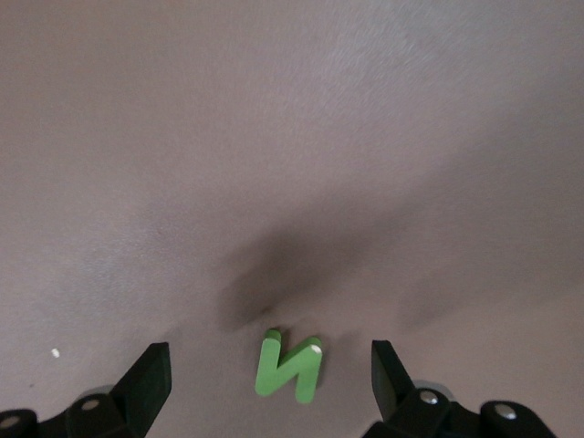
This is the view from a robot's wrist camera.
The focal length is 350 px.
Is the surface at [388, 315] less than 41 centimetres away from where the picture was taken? Yep.
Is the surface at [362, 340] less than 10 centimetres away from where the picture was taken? Nope.
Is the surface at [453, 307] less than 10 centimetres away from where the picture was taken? Nope.
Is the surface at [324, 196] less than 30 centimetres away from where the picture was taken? Yep.
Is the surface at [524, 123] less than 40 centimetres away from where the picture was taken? Yep.
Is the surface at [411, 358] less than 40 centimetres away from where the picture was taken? Yep.
